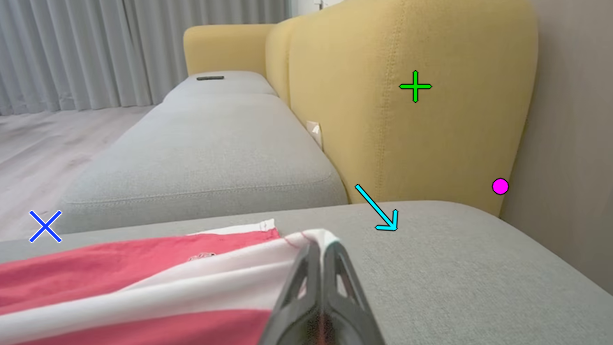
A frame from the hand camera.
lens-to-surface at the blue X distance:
124.0 centimetres.
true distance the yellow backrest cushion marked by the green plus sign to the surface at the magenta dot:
28.4 centimetres.
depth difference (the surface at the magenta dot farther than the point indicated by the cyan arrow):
26.2 centimetres.
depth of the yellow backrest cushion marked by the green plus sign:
58.1 centimetres.
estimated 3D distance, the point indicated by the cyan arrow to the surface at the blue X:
134.4 centimetres.
